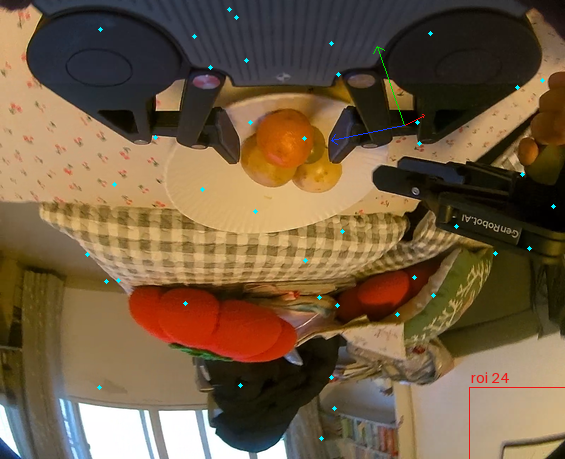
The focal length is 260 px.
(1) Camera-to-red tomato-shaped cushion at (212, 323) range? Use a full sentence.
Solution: Relative to the camera, the red tomato-shaped cushion at (212, 323) sits at a depth of 0.412 meters.
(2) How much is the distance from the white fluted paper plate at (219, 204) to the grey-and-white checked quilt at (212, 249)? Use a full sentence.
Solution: The segment joining the white fluted paper plate at (219, 204) and the grey-and-white checked quilt at (212, 249) has a length of 0.093 meters.
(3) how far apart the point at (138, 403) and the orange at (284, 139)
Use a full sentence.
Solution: The vector from the point at (138, 403) to the orange at (284, 139) has a length of 2.358 meters.
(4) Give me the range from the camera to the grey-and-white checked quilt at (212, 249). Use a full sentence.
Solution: From where the picture was taken, the grey-and-white checked quilt at (212, 249) is about 0.353 meters away.
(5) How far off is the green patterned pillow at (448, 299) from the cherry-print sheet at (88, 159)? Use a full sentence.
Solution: The segment joining the cherry-print sheet at (88, 159) and the green patterned pillow at (448, 299) has a length of 0.669 meters.
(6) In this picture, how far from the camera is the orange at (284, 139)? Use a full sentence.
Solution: The orange at (284, 139) has a depth from the camera of 0.171 meters.
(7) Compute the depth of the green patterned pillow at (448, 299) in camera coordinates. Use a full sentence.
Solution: The range from the camera to the green patterned pillow at (448, 299) is 0.475 meters.
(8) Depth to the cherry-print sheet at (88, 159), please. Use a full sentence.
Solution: The cherry-print sheet at (88, 159) has a depth from the camera of 0.220 meters.
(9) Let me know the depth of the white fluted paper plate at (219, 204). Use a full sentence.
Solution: The white fluted paper plate at (219, 204) is at a depth of 0.286 meters.
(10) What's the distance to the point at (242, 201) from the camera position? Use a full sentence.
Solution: The range from the camera to the point at (242, 201) is 0.302 meters.
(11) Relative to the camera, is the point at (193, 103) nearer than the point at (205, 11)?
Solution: No
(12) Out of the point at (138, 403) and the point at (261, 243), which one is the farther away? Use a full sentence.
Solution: Between the point at (138, 403) and the point at (261, 243), the object deeper in the scene is the point at (138, 403).
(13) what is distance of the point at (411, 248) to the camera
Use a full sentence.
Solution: The distance between the lens and the point at (411, 248) is 0.474 meters.
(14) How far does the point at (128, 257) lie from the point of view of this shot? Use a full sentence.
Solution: Seen from the camera, the point at (128, 257) lies at a depth of 0.321 meters.
